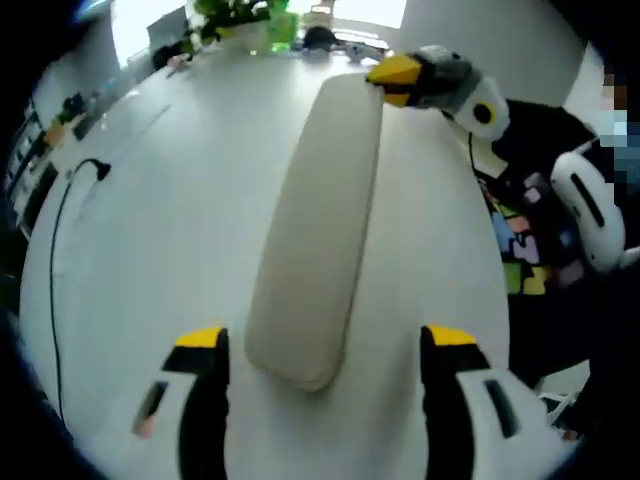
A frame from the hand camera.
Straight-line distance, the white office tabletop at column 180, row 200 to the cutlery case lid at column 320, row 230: one hundred sixty-five millimetres.
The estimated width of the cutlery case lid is fifty-two millimetres.
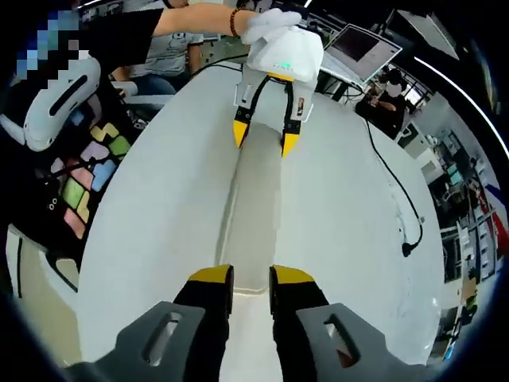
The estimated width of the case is fifty-five millimetres.
